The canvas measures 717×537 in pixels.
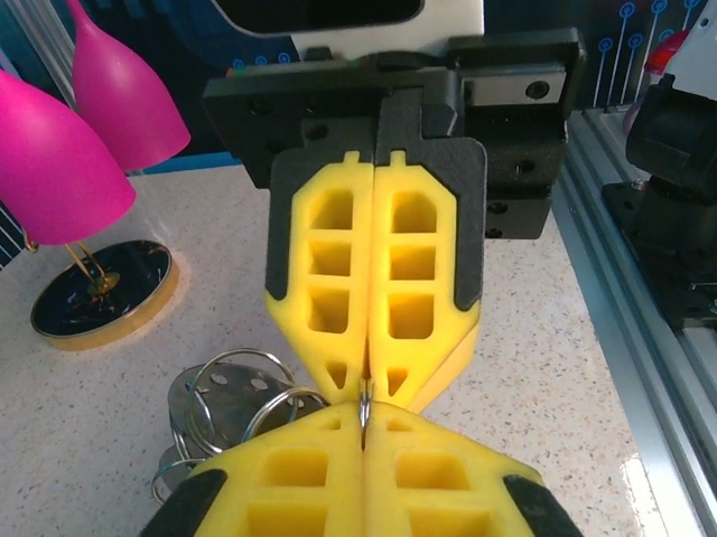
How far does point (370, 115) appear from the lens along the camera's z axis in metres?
0.115

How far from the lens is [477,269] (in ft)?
0.311

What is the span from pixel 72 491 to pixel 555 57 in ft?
1.337

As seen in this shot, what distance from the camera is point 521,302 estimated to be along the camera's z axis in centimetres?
38.7

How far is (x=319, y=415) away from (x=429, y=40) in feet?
0.323

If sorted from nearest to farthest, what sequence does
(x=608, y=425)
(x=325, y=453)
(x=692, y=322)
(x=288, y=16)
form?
(x=325, y=453) → (x=288, y=16) → (x=608, y=425) → (x=692, y=322)

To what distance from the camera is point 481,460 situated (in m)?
0.067

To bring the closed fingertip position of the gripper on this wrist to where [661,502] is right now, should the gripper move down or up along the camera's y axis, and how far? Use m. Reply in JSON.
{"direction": "down", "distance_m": 0.106}

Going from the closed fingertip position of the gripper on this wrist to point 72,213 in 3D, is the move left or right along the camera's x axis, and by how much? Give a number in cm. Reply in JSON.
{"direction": "left", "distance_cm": 20.8}

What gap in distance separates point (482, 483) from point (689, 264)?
408mm

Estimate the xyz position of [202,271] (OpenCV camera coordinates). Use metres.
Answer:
(-0.180, 0.004, 0.501)

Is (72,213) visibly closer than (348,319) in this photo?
No

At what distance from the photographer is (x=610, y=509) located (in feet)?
0.845

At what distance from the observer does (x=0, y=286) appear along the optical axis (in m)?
0.548

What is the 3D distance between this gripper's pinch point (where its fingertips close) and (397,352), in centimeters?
1.7

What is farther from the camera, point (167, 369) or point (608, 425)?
point (167, 369)

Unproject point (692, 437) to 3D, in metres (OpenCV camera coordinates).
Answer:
(0.218, 0.111, 0.281)

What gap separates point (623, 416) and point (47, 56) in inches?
33.37

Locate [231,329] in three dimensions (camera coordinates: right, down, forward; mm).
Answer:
(-124, 60, 425)

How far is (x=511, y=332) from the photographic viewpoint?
0.364 meters

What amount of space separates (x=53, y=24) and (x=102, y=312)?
477 mm

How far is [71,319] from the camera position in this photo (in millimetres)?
444

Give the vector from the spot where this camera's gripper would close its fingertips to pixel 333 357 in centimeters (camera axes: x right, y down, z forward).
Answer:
(-0.7, -1.4, 0.5)

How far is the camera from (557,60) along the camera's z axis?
11.1cm

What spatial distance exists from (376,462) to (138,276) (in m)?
0.480

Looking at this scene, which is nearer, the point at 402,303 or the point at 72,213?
the point at 402,303

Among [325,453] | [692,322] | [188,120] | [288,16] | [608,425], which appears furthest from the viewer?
[188,120]
